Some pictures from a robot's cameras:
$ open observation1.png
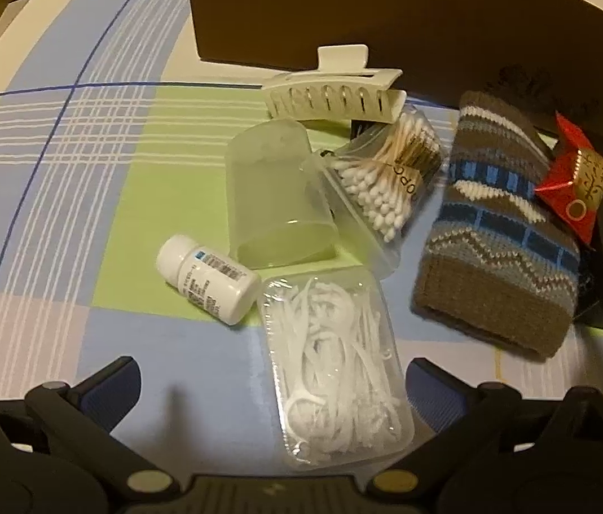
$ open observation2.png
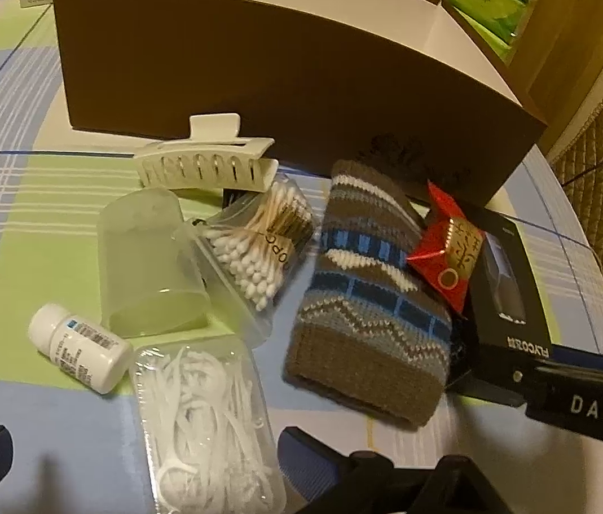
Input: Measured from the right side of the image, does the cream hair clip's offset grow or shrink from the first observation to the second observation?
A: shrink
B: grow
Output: B: grow
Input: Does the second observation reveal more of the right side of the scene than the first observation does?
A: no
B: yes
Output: B: yes
